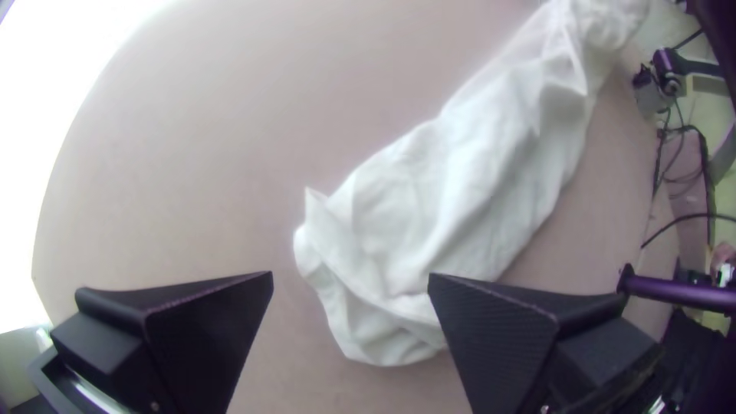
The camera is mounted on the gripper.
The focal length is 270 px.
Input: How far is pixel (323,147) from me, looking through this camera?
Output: about 195 millimeters
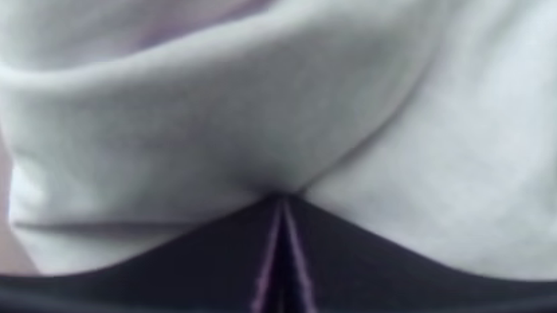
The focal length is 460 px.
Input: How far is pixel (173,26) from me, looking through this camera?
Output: about 90 millimeters
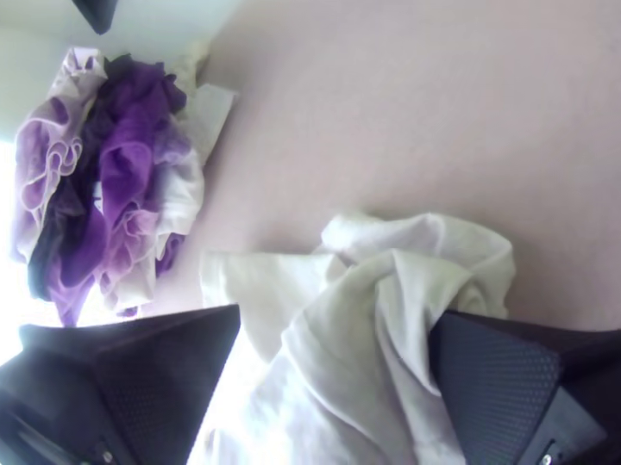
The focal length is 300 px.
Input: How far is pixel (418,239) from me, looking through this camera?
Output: about 116 millimeters
